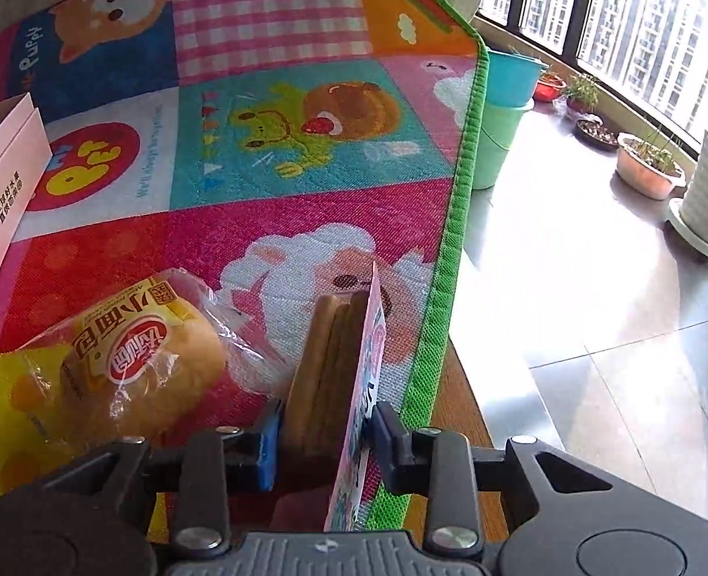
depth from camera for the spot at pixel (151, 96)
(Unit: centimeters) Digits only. 36
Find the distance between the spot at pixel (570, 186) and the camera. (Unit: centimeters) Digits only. 142
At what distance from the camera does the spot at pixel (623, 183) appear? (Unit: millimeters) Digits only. 1516
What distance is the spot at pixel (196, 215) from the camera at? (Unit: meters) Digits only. 0.25
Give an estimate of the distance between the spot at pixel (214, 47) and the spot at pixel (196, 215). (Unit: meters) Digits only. 0.23
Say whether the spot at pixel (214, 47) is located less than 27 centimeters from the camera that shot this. No
